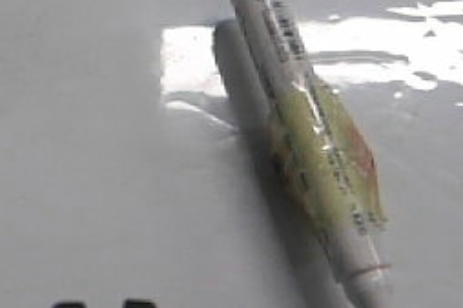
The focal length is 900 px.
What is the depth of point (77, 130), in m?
0.287
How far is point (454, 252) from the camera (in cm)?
27.3
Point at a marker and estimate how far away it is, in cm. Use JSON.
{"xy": [323, 155], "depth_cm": 25.8}
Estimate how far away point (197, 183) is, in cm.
28.0
